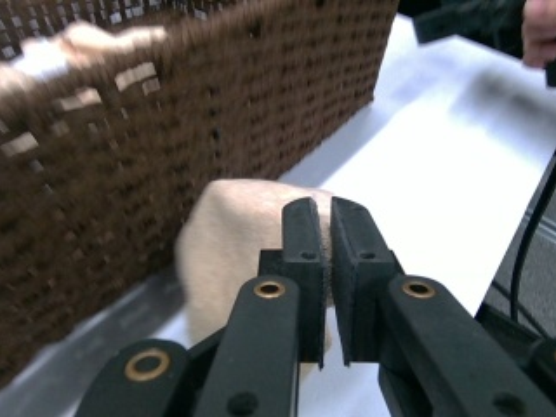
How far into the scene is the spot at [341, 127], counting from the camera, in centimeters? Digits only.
32.4
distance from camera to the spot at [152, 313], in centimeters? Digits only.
20.3
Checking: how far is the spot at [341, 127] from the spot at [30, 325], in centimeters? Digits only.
25.9
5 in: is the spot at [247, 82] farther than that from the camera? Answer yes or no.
Yes
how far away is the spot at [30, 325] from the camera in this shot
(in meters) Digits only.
0.156
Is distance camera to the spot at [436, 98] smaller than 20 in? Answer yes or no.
Yes
